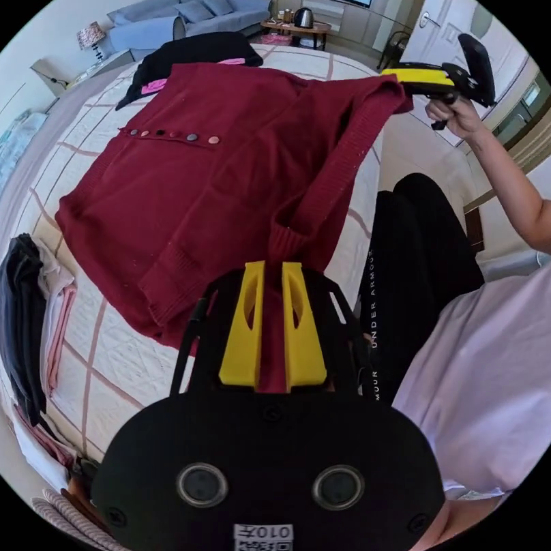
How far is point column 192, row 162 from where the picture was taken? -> around 9.6 inches
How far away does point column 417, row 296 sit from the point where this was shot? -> around 12.2 inches
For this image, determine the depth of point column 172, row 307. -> around 7.5 inches
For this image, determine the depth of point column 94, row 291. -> around 8.4 inches
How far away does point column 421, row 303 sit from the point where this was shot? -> around 12.0 inches
